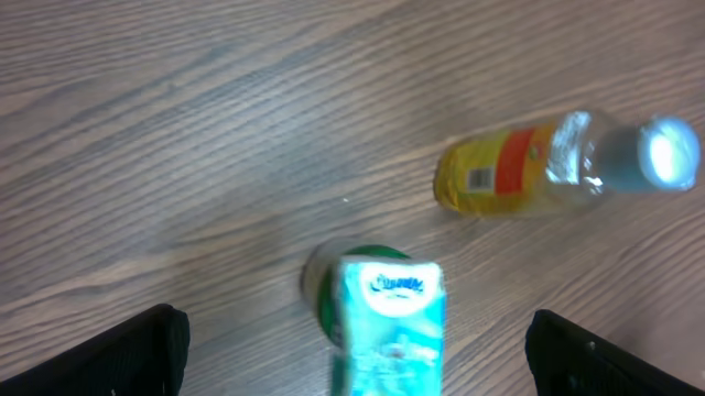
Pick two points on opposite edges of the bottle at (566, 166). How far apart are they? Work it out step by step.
Real size ≈ 5.0 cm
Edges: (557, 116), (574, 208)
Apparent size = √((574 − 557)² + (208 − 116)²) = 94 px
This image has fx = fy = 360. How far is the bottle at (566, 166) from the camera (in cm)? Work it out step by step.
Distance from the camera = focal length × real size ÷ apparent size = 360 × 5.0 ÷ 94 = 19.1 cm
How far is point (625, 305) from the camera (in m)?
0.350
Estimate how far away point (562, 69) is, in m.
0.335
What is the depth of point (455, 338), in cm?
30.0
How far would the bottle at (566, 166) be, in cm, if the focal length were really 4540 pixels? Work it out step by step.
Distance from the camera = focal length × real size ÷ apparent size = 4540 × 5.0 ÷ 94 = 241.5 cm
